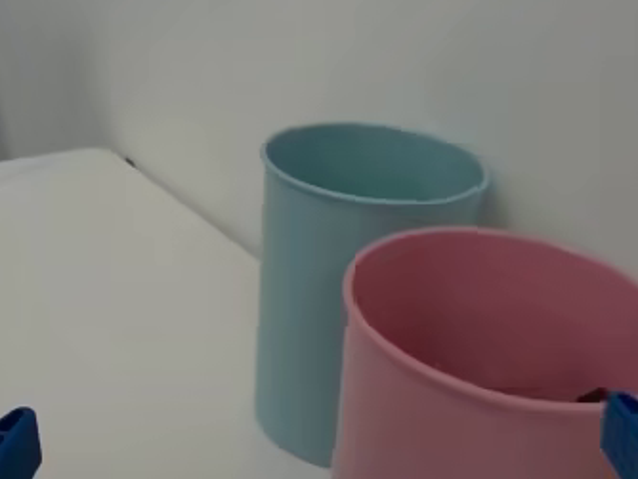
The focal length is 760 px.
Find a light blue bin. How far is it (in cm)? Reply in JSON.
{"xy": [319, 197], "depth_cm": 47.6}
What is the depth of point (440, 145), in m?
0.59
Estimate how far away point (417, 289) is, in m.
0.44
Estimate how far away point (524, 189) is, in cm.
55.2
